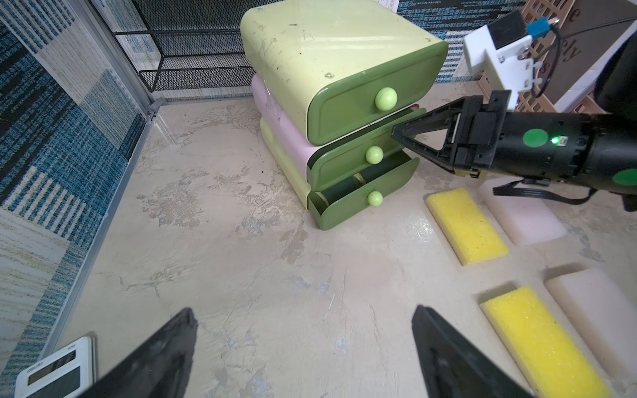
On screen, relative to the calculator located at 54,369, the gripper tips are higher.
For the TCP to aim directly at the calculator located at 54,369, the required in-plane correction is 308 millimetres to the left and 213 millimetres down.
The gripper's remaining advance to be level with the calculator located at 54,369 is 88 millimetres.
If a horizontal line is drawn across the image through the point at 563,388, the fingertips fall above it.
